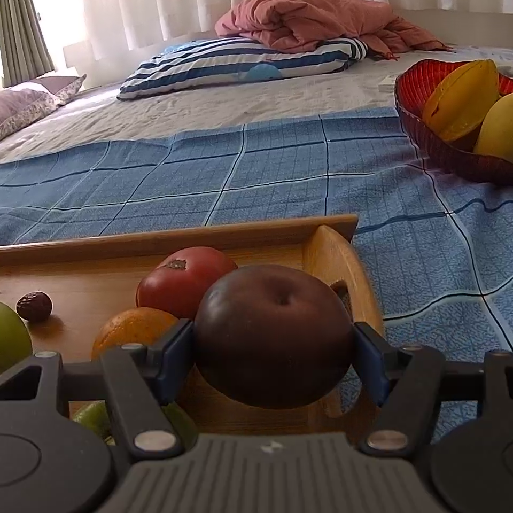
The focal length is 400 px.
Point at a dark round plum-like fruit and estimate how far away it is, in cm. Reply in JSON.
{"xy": [273, 342], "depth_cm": 11.1}
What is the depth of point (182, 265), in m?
0.22
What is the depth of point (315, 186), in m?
0.39
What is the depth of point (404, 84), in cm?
43.7
